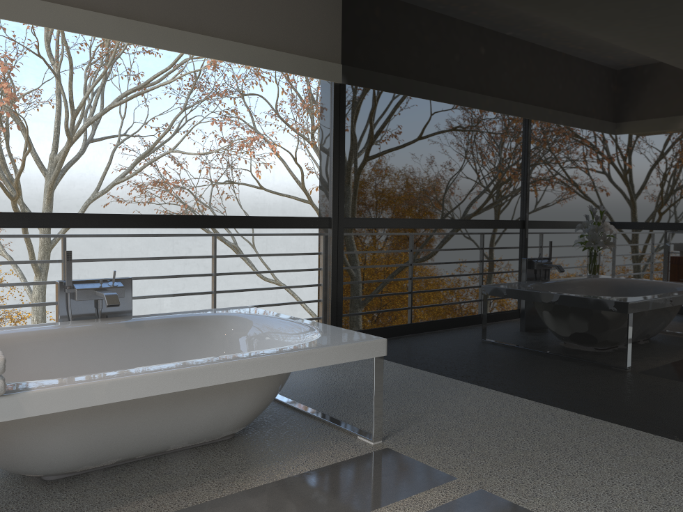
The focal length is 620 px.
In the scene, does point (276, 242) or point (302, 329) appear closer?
point (302, 329)

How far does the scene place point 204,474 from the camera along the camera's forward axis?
2589 millimetres

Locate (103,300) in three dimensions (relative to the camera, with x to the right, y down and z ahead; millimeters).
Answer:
(-1332, 249, 3475)

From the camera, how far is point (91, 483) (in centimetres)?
250

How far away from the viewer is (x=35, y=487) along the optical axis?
8.02 ft

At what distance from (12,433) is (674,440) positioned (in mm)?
2966

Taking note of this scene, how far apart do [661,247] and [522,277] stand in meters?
0.84

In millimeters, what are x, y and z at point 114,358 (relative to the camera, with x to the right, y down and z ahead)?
(-1188, 536, 3253)

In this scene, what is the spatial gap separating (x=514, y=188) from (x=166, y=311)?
348cm

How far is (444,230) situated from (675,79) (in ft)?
5.50

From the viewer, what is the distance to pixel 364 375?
13.9ft

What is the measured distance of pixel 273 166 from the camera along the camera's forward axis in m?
6.72

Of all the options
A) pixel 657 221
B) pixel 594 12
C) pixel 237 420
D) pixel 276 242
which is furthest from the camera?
pixel 276 242

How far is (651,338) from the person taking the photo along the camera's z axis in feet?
10.3

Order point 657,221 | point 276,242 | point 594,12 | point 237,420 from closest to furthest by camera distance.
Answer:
point 237,420
point 657,221
point 594,12
point 276,242

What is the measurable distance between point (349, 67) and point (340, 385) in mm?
2550

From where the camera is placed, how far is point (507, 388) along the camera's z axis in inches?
151

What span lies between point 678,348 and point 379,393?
4.89ft

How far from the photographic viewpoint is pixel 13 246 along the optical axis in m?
5.07

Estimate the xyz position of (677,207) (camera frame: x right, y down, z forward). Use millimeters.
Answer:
(1649, -236, 3013)

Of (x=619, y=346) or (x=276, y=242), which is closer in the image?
(x=619, y=346)

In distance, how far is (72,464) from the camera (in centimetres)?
246

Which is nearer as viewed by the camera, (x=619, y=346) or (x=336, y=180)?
(x=619, y=346)
